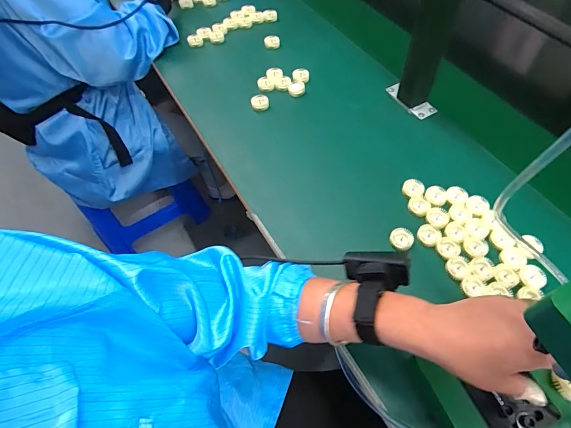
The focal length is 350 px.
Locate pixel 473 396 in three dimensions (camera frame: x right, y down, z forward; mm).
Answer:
(194, 188, 353)

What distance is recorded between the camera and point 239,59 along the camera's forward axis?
0.75 m

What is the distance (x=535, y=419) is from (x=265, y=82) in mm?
635

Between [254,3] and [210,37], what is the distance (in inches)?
6.52

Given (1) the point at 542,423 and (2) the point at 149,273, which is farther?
(1) the point at 542,423

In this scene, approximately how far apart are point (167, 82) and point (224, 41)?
0.17 meters

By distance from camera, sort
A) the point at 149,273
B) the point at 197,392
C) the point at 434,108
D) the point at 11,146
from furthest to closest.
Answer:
the point at 11,146
the point at 434,108
the point at 197,392
the point at 149,273

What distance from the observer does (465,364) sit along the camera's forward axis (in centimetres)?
29.1

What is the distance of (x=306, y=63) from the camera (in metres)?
0.71

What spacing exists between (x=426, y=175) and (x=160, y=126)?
71.0 centimetres

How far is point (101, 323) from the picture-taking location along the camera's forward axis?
255 mm

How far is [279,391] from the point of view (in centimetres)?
57.4

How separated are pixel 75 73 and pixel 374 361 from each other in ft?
2.53

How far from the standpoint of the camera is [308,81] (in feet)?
2.27

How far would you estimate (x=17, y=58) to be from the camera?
0.75 meters

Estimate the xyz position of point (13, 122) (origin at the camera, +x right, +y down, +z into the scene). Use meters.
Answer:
(-0.644, -0.217, 0.889)

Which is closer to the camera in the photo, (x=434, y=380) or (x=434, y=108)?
(x=434, y=380)

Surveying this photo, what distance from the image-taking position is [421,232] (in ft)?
1.63

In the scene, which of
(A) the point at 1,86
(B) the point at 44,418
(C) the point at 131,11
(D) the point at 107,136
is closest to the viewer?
(B) the point at 44,418

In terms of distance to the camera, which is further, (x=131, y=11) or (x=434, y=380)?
(x=131, y=11)

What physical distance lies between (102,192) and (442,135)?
882 mm

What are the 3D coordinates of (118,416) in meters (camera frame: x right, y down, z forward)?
(-0.110, 0.135, 0.243)

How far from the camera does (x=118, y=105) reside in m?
0.95
